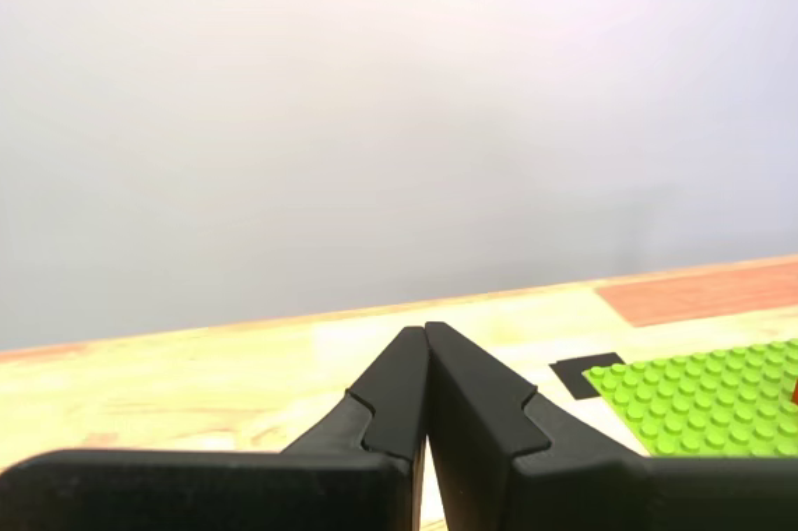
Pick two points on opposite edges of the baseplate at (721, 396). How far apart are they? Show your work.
Physical size ≈ 12.3 cm
Edges: (601, 396), (791, 396)
Size in pixels = 791 - 601 = 190 px
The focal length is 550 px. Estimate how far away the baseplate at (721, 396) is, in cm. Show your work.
Distance = focal length · physical size / size in pixels = 550 · 12.3 / 190 = 35.6 cm
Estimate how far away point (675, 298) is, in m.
0.498
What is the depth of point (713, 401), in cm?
36.4
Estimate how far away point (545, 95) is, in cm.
100.1
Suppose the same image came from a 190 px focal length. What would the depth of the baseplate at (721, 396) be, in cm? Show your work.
Distance = focal length · physical size / size in pixels = 190 · 12.3 / 190 = 12.3 cm
